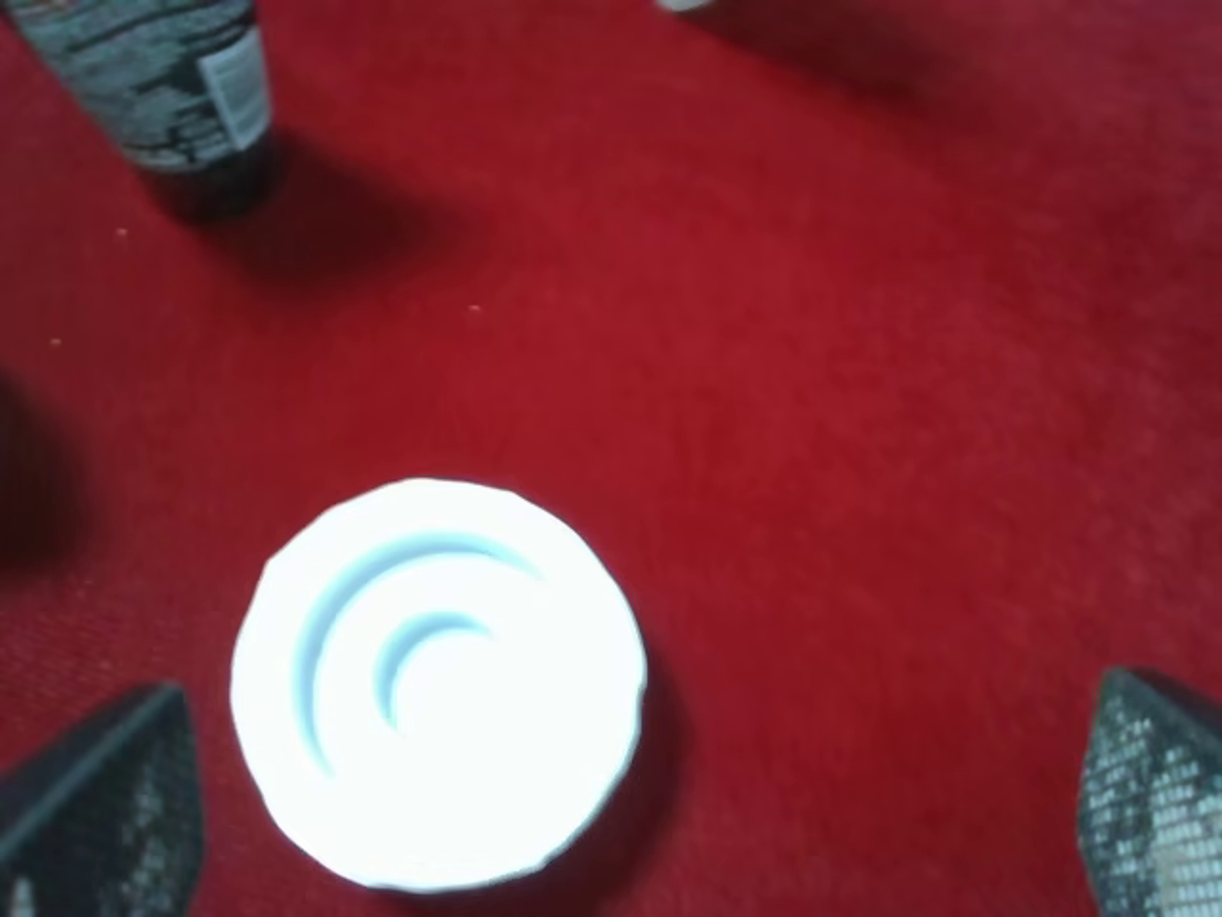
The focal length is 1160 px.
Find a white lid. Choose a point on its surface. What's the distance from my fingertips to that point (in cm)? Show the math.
Where the fingertips would meet: at (638, 750), depth: about 12.0 cm
White lid: at (440, 654), depth: about 31.6 cm
Ahead = object depth - fingertip depth = 31.6 - 12.0 = 19.6 cm
Right of the fingertips: about -5.0 cm
Down from the fingertips: about 2.3 cm
Total distance = sqrt(ahead^2 + right^2 + down^2) = sqrt(19.6^2 + (-5.0)^2 + 2.3^2) = 20.4 cm
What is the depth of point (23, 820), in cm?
9.1
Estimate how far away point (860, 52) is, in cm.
41.1
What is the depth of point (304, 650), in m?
0.299
